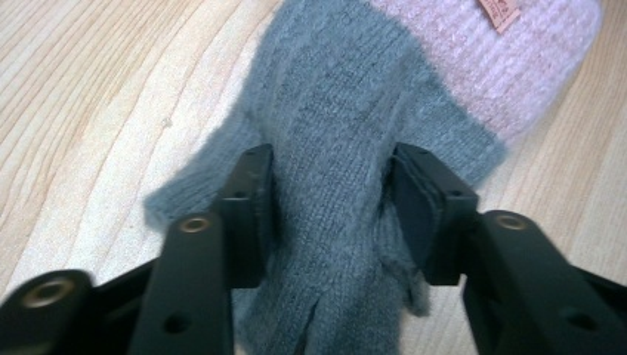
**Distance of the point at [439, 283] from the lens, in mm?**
79

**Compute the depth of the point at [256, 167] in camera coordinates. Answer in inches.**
3.5

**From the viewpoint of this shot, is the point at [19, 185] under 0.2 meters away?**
Yes.

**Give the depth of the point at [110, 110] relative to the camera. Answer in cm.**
12.7

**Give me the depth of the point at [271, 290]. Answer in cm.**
9.1

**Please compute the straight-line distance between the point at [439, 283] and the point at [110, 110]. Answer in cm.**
13.3

